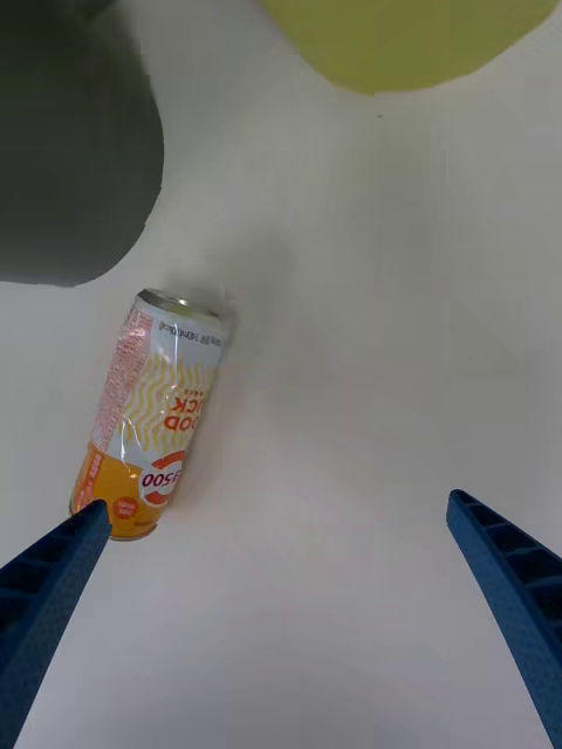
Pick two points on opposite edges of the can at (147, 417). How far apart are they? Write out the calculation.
Real size ≈ 5.2 cm
Endpoints: (100, 402), (193, 433)
Apparent size = sqrt((193 - 100)^2 + (433 - 402)^2) = 98 px
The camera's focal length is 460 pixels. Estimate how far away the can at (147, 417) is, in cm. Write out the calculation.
Distance from the camera = focal length * real size / apparent size = 460 * 5.2 / 98 = 24.4 cm
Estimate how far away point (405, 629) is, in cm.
22.7
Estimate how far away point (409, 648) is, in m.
0.23
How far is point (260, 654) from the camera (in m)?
0.26
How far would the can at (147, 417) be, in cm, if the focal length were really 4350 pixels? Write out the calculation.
Distance from the camera = focal length * real size / apparent size = 4350 * 5.2 / 98 = 230.8 cm
